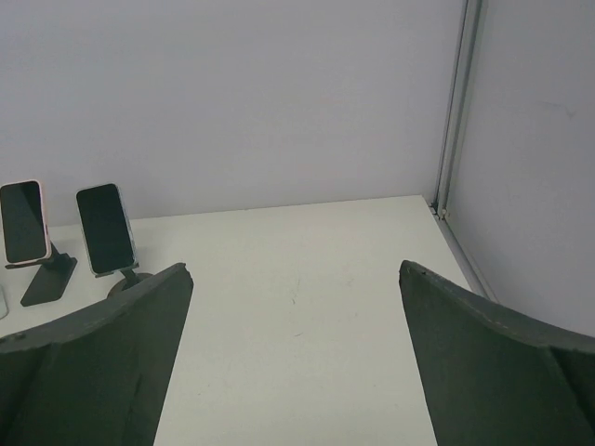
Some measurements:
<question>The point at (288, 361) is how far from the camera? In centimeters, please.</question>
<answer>51.2 centimeters</answer>
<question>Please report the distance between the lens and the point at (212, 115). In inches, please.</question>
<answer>28.1 inches</answer>
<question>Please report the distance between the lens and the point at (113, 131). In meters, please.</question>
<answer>0.730 meters</answer>
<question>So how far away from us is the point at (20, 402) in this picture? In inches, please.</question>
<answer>2.4 inches</answer>
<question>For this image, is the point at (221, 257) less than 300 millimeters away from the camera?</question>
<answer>No</answer>
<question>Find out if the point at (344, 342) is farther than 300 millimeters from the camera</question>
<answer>Yes</answer>
